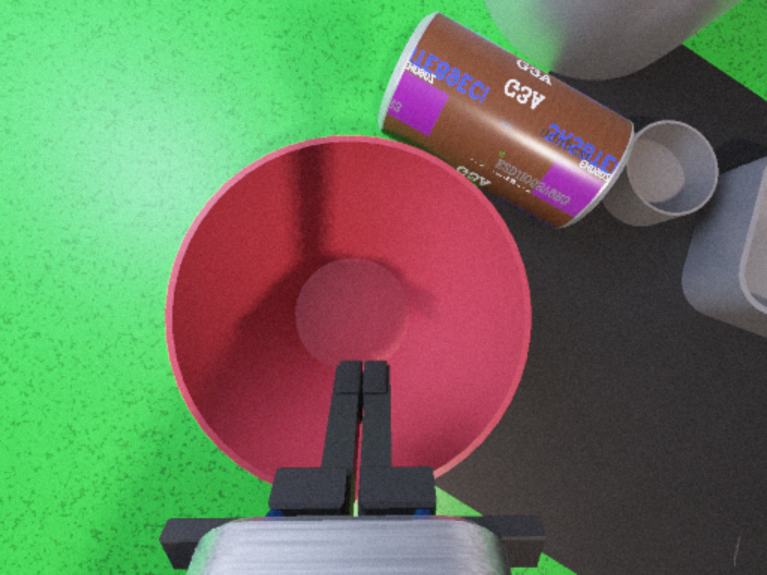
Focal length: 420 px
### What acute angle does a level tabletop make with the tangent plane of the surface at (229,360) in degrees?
60

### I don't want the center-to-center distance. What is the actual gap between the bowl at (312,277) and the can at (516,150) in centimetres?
2.9

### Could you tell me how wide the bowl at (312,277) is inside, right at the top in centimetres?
15.0

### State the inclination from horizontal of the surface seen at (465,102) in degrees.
28

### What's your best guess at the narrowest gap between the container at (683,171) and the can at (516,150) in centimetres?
1.2

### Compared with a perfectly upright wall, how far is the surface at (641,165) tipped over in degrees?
90

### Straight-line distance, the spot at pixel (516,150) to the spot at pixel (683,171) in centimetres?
14.2

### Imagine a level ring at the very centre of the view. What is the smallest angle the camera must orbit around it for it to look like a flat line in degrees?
83

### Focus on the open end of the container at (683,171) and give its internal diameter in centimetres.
5.4

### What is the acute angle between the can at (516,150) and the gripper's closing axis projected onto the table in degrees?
29

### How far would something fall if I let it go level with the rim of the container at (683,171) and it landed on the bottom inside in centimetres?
2.2

